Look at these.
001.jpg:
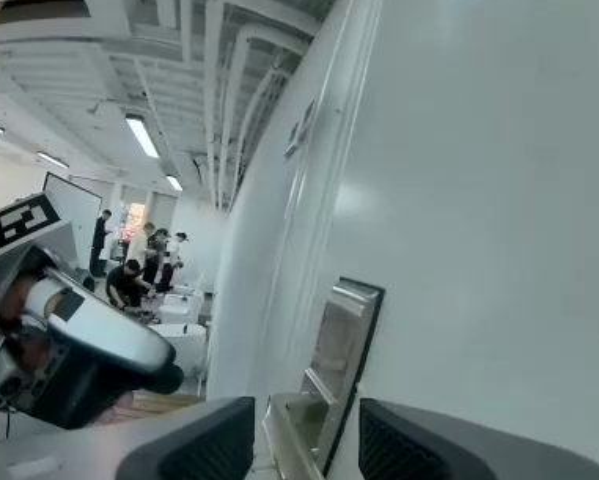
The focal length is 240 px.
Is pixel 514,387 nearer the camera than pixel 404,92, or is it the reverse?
Pixel 514,387.
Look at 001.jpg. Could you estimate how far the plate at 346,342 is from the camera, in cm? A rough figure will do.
18 cm.
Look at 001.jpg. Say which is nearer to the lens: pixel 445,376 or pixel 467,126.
Pixel 445,376.
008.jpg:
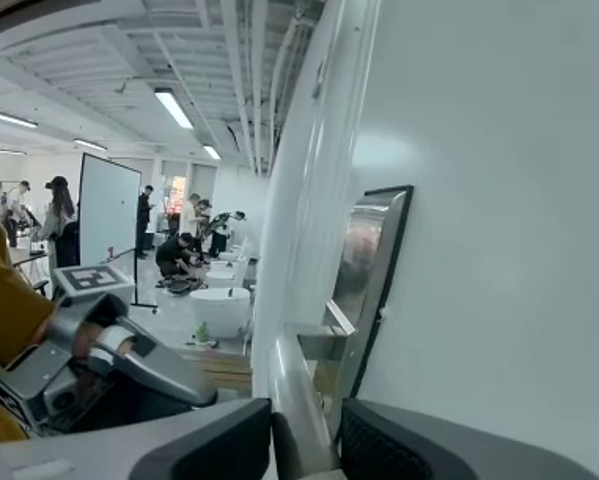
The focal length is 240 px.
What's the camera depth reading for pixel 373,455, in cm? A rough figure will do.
6 cm.
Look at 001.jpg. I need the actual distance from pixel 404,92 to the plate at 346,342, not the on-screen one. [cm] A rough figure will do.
26 cm.
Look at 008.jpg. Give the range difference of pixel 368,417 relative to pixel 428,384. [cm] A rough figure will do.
-2 cm.
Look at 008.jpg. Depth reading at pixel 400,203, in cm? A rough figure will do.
15 cm.
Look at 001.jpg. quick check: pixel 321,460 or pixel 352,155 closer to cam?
Pixel 321,460.
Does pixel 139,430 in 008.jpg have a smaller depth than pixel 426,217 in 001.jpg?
Yes.
